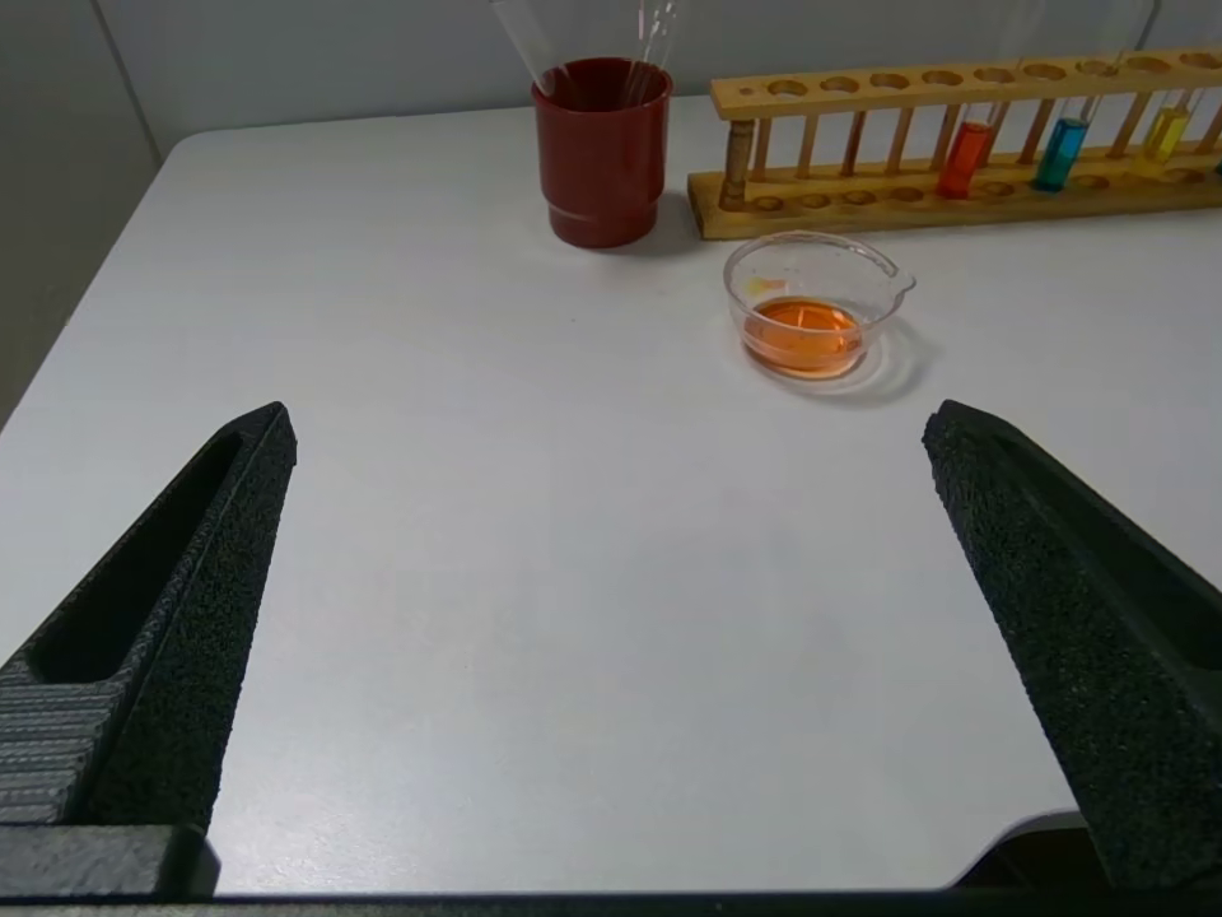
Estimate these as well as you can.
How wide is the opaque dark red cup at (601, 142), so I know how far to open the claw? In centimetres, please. Approximately 7 centimeters.
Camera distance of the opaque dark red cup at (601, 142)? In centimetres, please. I'd say 46 centimeters.
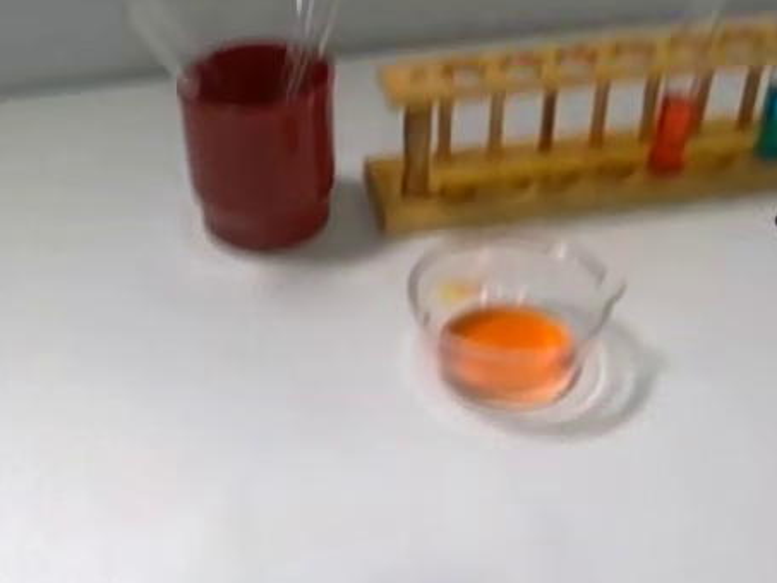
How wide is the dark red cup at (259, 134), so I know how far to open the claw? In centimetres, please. Approximately 7 centimeters.
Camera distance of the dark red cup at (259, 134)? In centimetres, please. I'd say 54 centimeters.
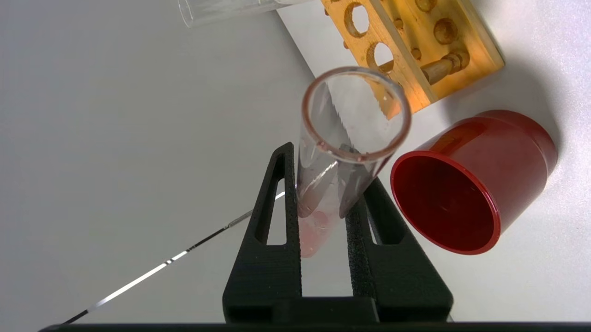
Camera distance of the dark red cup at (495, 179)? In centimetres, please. I'd say 18 centimeters.
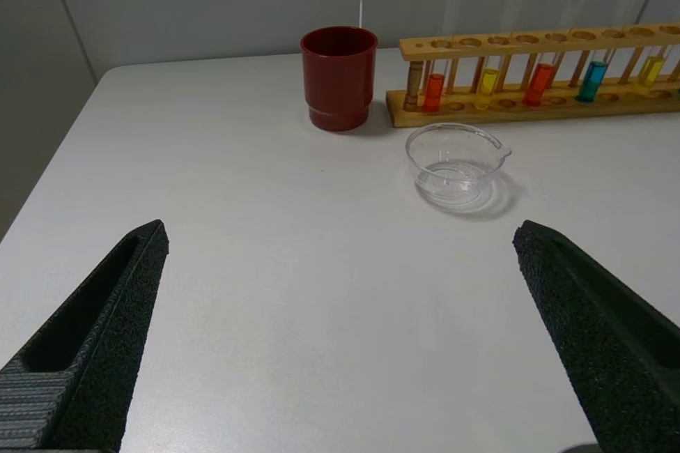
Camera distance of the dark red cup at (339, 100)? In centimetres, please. I'd say 48 centimeters.
